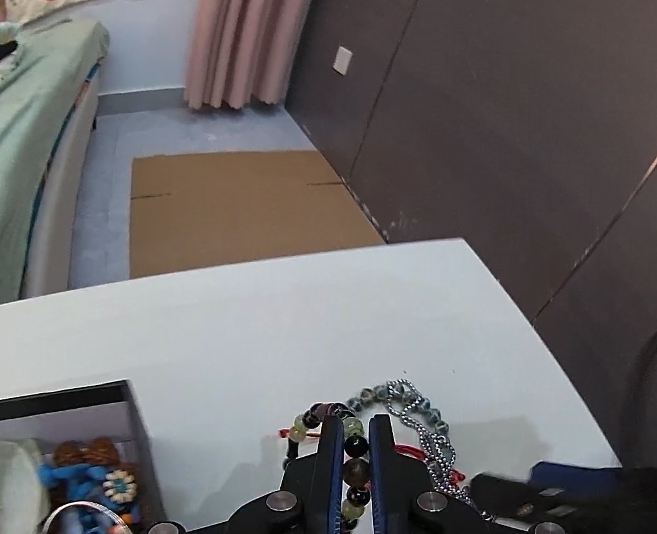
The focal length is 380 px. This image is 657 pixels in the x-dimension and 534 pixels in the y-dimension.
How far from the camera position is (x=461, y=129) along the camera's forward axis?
77.8cm

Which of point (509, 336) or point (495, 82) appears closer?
point (509, 336)

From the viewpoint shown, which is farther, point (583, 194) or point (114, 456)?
point (583, 194)

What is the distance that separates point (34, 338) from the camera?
0.184 m

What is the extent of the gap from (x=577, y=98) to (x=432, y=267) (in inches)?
19.52

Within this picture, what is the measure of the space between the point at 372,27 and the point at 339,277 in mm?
1050

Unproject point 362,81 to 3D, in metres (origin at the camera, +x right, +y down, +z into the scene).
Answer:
(0.096, -0.578, 1.087)

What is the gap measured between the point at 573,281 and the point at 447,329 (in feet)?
1.490

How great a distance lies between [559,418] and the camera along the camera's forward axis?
0.763 ft

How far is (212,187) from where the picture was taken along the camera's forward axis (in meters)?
1.085

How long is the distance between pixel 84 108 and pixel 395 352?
1.077 m

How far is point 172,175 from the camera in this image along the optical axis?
1.093 metres

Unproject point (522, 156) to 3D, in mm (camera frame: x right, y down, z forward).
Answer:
(361, -223, 647)

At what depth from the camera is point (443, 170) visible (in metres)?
0.842

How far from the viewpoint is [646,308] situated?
445mm

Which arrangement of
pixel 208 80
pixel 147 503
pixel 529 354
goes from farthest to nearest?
1. pixel 208 80
2. pixel 529 354
3. pixel 147 503

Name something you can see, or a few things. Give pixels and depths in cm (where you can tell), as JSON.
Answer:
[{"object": "black-rimmed jewelry box", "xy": [38, 486]}, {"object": "white tabletop", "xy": [238, 330], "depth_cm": 22.9}, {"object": "mixed-bead bracelet", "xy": [354, 473]}]

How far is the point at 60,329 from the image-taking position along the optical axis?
7.65 inches
